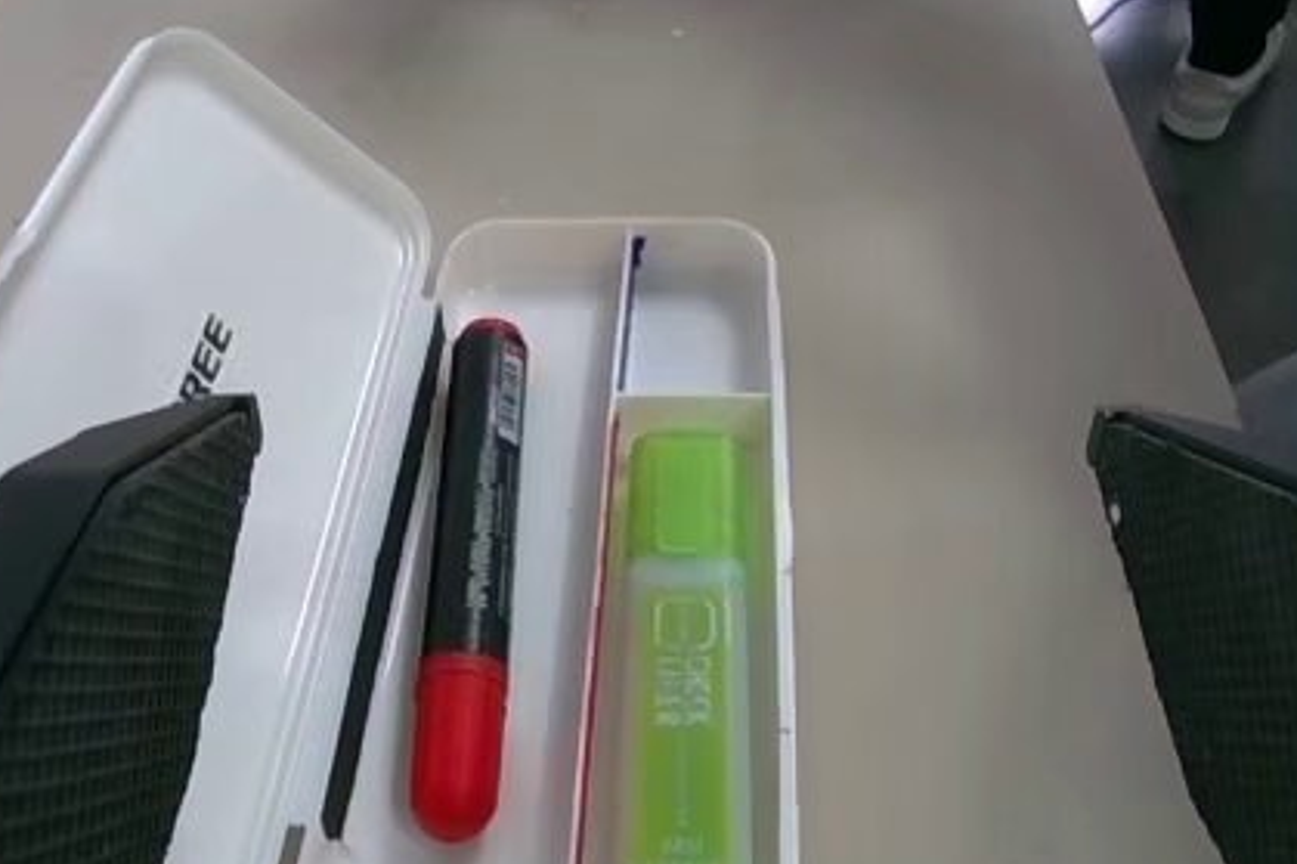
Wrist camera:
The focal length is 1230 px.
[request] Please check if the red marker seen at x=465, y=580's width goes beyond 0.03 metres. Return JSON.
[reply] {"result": false}
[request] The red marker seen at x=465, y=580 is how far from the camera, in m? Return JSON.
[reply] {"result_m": 0.246}
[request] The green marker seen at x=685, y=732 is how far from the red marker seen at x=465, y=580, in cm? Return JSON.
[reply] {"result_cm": 5.3}
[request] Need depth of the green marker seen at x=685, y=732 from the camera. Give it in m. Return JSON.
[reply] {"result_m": 0.229}
